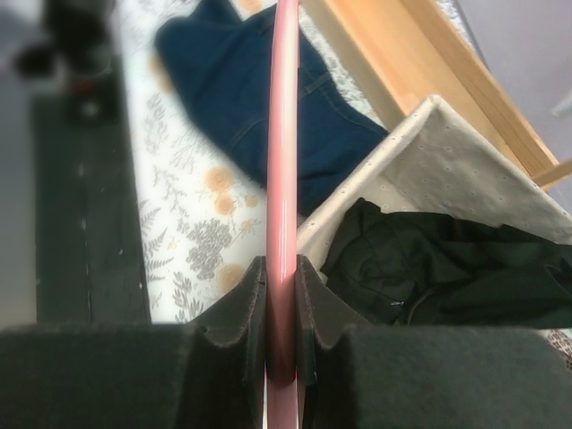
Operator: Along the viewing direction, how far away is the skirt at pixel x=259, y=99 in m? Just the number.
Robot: 0.539
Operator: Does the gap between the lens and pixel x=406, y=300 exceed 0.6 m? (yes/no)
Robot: no
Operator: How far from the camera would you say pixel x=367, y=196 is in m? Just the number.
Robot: 0.547
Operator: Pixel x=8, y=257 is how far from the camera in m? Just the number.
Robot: 0.418
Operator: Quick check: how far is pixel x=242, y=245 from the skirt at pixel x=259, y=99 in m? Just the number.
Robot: 0.226
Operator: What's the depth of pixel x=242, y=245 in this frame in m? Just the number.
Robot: 0.490
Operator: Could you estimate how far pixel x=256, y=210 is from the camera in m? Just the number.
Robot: 0.512
